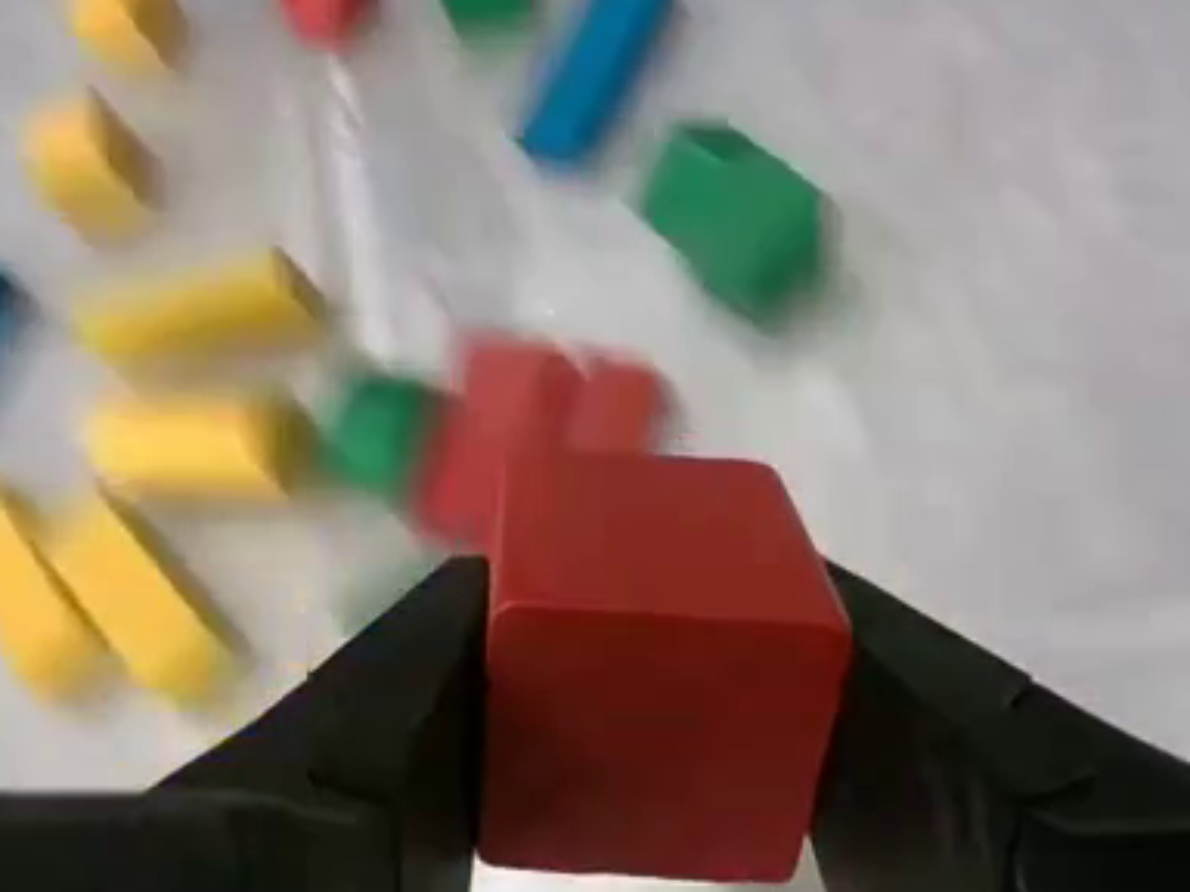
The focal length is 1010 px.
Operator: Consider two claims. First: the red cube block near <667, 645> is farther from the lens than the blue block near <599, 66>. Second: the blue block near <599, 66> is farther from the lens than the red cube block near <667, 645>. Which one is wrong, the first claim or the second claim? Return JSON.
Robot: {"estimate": "the first claim"}
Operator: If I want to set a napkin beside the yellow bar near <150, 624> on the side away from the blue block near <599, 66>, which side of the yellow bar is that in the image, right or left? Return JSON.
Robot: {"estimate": "left"}
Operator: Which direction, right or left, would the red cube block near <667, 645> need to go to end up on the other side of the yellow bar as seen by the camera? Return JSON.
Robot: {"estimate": "left"}
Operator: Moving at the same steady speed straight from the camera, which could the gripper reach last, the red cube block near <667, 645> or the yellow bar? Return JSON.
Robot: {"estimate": "the yellow bar"}
